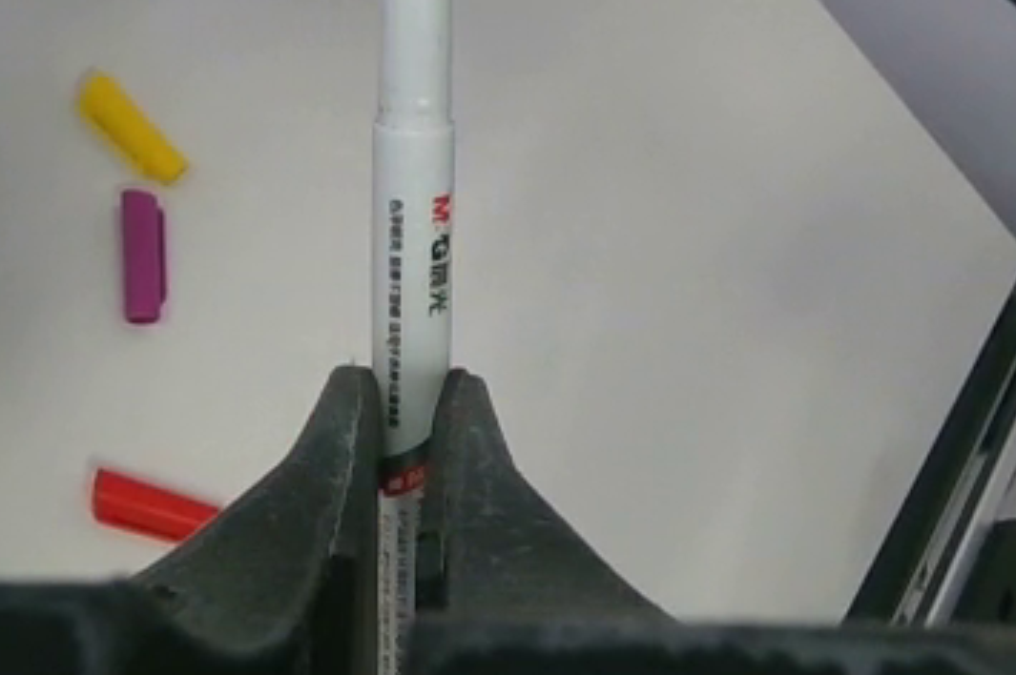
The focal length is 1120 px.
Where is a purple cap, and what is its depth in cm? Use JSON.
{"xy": [141, 215], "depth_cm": 35.1}
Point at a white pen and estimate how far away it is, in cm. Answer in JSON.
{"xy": [416, 138], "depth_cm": 13.1}
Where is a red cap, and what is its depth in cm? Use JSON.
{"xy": [135, 504], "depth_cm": 32.1}
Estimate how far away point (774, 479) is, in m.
0.454
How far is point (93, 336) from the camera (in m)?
0.339
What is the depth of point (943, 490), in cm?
50.3
